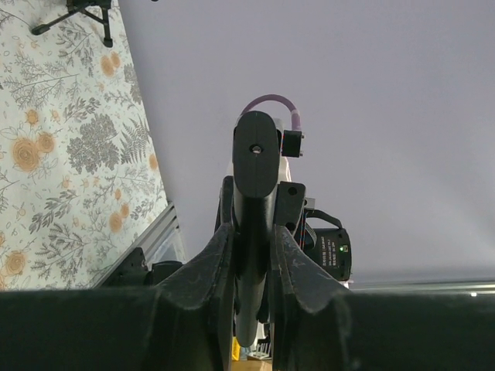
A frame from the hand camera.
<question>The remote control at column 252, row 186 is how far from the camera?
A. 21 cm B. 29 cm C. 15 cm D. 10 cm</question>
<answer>D.</answer>
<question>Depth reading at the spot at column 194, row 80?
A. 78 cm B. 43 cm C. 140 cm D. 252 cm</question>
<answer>A.</answer>
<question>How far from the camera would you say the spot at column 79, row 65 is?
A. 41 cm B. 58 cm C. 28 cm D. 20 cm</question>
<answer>B.</answer>
